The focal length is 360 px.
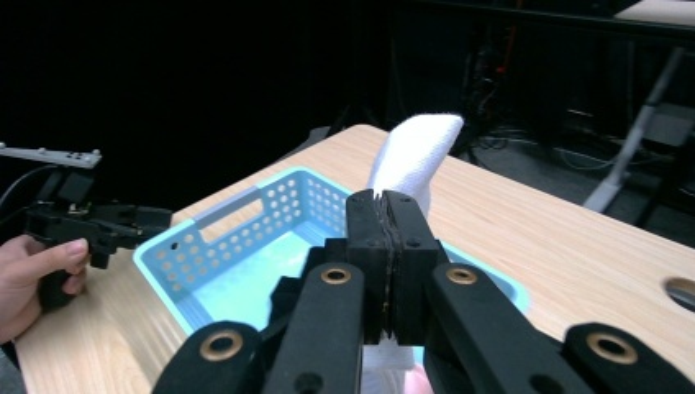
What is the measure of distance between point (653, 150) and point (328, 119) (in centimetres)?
149.0

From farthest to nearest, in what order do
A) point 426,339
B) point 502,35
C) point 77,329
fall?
point 502,35 > point 77,329 > point 426,339

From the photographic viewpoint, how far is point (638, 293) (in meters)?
0.376

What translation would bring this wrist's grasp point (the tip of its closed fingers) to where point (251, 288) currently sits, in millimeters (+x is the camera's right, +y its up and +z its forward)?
(-115, -96, 286)

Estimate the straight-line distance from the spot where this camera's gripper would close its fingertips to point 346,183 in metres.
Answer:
0.449

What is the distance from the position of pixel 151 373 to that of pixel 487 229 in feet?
1.335

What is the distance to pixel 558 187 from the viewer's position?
5.137 feet

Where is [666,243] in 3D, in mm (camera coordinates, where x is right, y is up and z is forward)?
(388, -57, 430)

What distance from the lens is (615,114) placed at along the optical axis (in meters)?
1.732

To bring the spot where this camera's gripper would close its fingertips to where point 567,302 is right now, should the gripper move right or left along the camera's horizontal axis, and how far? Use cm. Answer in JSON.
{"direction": "right", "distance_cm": 22.2}

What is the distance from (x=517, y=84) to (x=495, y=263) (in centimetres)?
163.4

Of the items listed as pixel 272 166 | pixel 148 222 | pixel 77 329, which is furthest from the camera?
pixel 272 166

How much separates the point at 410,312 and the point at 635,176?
2.018 m

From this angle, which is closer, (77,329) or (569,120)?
(77,329)

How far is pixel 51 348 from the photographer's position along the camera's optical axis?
350 millimetres

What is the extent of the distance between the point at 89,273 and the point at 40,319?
0.065 m

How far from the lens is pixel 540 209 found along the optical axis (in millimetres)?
491

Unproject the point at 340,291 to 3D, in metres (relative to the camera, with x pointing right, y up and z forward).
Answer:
(-0.001, -0.018, 0.066)

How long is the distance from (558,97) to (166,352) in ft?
5.318

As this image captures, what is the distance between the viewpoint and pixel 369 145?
0.654m

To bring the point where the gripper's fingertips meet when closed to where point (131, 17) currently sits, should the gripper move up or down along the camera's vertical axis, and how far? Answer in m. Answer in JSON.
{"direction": "up", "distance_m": 0.447}

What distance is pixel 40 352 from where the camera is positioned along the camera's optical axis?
34.7cm

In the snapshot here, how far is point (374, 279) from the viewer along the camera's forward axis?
80mm

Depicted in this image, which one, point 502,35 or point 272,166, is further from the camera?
point 502,35

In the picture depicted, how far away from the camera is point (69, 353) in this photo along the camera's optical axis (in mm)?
345

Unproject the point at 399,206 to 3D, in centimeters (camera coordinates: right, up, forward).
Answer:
(1.4, -0.3, 9.7)

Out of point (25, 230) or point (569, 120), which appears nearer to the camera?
point (25, 230)
